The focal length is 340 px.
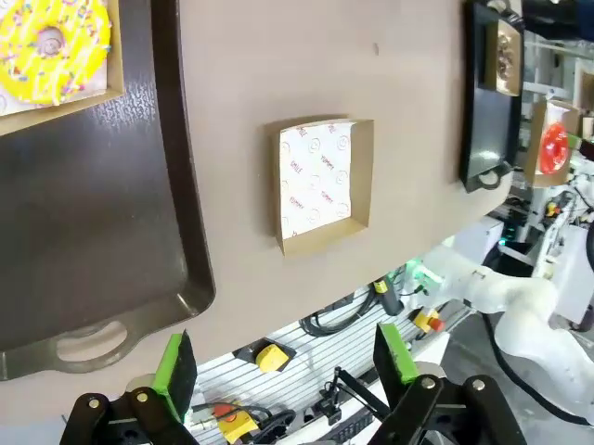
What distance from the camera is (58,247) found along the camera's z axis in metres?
0.250

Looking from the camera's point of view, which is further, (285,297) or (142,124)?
(285,297)

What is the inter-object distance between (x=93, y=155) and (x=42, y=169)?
0.154ft

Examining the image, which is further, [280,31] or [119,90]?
[280,31]

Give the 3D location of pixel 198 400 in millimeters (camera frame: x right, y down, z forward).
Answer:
(-183, 337, 590)

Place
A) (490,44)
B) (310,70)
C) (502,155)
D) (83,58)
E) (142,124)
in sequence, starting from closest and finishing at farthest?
(83,58) → (142,124) → (310,70) → (490,44) → (502,155)

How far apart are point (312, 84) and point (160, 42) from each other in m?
0.175

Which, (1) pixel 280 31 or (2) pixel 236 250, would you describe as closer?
(1) pixel 280 31

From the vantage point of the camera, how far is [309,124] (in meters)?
0.331

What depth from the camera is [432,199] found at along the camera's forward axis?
1.894 feet

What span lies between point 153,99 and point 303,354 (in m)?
0.657

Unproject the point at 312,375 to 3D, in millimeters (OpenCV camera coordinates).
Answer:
(55, 372, 805)

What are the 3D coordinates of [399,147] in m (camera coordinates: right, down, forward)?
(0.162, -0.121, 0.474)

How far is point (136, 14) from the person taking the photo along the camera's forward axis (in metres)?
0.216

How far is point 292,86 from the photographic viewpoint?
337 mm

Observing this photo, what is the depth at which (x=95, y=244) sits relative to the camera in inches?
10.65

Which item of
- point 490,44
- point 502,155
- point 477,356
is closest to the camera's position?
point 490,44

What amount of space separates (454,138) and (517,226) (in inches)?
83.79

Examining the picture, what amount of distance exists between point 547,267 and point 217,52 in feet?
8.885

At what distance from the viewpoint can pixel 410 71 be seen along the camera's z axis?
43.5 centimetres

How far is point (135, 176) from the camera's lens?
0.893 feet

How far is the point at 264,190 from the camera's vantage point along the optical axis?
36.3 cm

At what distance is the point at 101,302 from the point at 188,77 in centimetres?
23.2
